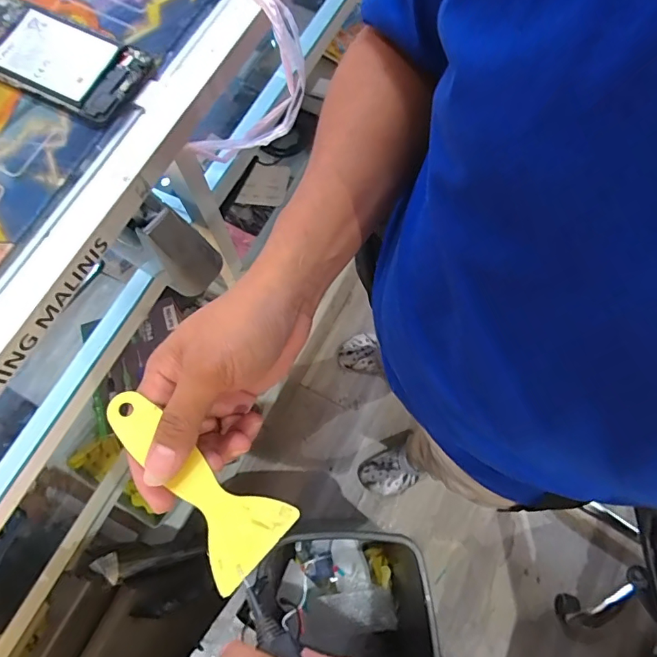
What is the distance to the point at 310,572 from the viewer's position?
1.058m

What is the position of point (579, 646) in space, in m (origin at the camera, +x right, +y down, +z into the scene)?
(0.656, 0.832, 1.194)

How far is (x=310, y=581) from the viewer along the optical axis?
1.045 metres

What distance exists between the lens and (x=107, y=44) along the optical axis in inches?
13.51

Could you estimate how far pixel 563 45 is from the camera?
16.5 centimetres

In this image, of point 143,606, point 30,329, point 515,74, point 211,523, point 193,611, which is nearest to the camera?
point 515,74

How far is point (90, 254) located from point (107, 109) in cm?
10.8

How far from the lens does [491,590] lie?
1209mm

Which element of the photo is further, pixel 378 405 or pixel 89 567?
pixel 378 405

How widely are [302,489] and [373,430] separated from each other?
0.839 feet

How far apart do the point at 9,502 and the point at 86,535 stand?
0.242 meters

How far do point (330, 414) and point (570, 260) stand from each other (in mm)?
1159

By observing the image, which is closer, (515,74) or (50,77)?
(515,74)

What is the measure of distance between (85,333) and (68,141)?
9.71 inches

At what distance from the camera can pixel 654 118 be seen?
0.488 feet

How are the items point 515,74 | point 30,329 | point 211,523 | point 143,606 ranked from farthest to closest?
point 143,606 → point 30,329 → point 211,523 → point 515,74

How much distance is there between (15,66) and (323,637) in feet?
3.668

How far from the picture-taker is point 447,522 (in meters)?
1.239

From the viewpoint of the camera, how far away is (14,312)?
0.990 ft

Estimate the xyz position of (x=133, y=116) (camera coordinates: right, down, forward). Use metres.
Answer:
(-0.146, -0.159, 0.342)

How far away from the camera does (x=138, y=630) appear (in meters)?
0.643

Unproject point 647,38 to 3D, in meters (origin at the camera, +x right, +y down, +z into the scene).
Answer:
(0.102, -0.092, 0.145)

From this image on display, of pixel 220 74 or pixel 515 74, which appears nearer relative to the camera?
pixel 515 74
